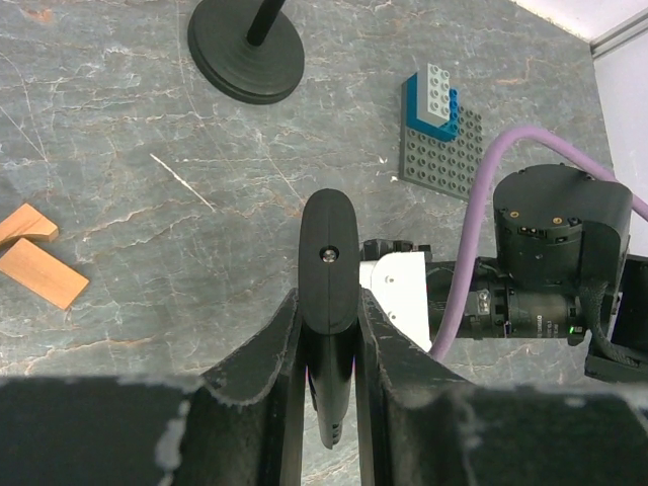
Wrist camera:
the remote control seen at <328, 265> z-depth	10.5 centimetres
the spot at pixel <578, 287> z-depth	24.4 centimetres
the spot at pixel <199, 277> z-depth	36.5 centimetres
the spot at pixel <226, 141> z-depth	40.2 centimetres
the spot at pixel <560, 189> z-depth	23.3 centimetres
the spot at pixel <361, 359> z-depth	10.4 centimetres
